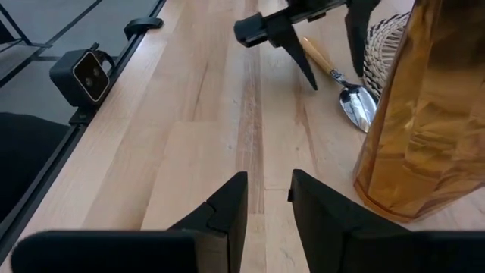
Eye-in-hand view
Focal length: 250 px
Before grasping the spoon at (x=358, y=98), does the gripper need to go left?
No
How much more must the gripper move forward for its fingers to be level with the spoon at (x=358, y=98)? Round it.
Approximately 6 in.
